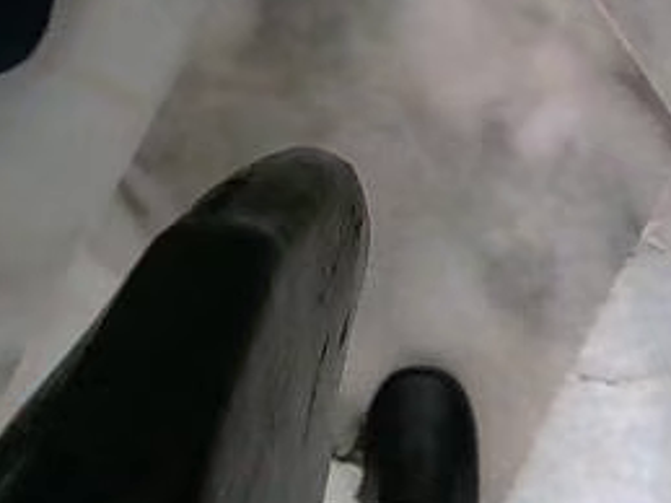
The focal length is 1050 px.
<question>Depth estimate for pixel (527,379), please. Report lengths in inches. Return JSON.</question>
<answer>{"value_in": 24.8}</answer>
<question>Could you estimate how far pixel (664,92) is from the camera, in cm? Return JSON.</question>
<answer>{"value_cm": 61.7}</answer>
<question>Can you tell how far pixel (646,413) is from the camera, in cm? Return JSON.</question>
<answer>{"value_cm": 61.6}</answer>
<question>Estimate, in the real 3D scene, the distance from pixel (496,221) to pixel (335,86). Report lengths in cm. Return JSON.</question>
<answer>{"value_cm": 13.0}</answer>
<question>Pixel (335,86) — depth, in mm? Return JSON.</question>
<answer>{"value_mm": 652}</answer>
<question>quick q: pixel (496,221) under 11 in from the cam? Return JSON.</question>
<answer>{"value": false}</answer>
